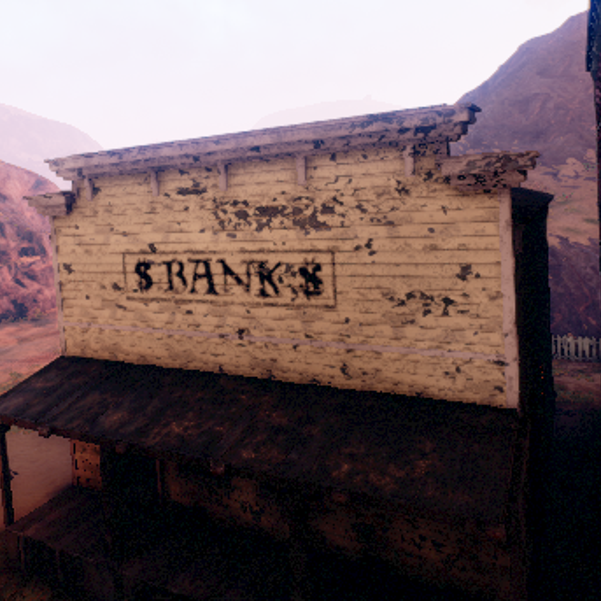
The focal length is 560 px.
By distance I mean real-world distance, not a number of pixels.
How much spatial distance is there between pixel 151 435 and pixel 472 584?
19.0ft

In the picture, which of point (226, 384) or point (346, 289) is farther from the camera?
point (226, 384)

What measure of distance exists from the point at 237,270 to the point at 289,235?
136 centimetres

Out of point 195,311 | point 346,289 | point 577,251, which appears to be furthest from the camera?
point 577,251

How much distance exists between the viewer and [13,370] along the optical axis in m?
26.9

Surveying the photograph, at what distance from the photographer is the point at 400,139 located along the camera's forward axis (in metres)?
8.84

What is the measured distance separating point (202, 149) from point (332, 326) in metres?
4.09

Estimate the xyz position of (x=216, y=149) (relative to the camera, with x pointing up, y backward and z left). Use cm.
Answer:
(285, -1016, 160)

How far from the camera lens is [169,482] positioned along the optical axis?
12.7 meters

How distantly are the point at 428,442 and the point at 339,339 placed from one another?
92.8 inches

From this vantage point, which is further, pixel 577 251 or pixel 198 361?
pixel 577 251

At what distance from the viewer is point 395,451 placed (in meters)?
8.66

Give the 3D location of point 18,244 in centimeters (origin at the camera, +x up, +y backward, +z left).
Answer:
(459, -4323, 2286)

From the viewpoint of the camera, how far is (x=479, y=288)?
903cm

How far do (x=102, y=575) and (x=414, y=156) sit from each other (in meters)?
9.75

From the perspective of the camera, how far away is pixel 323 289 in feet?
33.4

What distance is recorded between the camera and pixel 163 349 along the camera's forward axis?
12055 mm

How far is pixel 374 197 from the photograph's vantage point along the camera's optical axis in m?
9.42

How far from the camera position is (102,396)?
1130 centimetres

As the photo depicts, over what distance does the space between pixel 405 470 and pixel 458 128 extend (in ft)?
16.4

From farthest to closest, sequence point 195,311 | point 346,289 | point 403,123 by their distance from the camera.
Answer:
point 195,311 → point 346,289 → point 403,123

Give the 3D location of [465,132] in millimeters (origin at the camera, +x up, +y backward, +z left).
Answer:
(2650, -8699, -2530)

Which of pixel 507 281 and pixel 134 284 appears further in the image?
pixel 134 284
